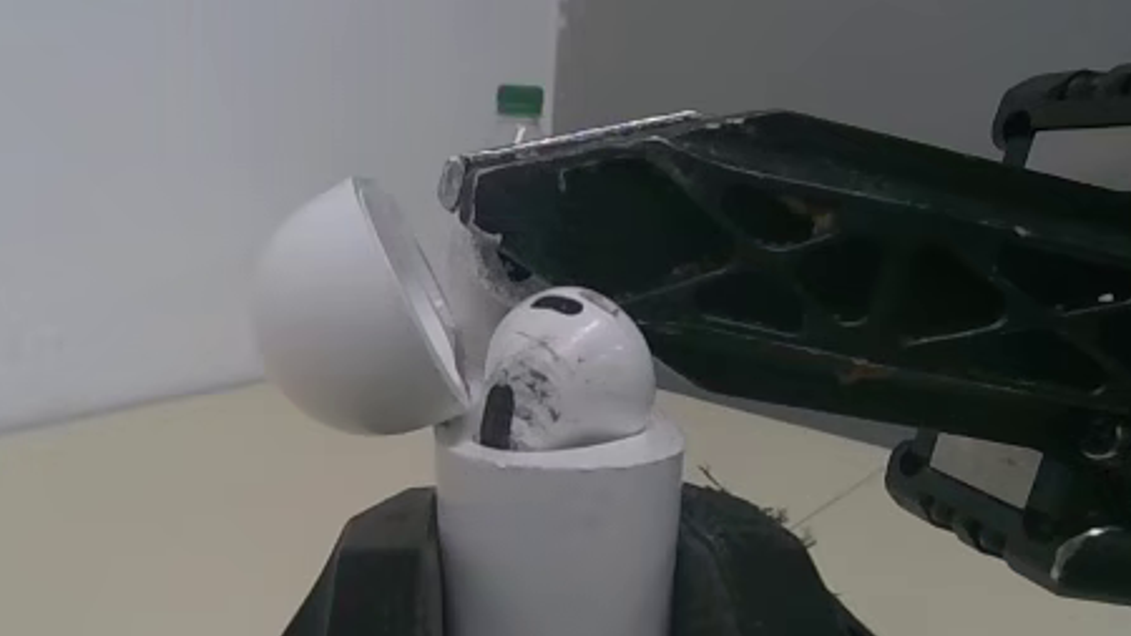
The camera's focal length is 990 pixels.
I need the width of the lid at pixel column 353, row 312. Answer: 16 millimetres.
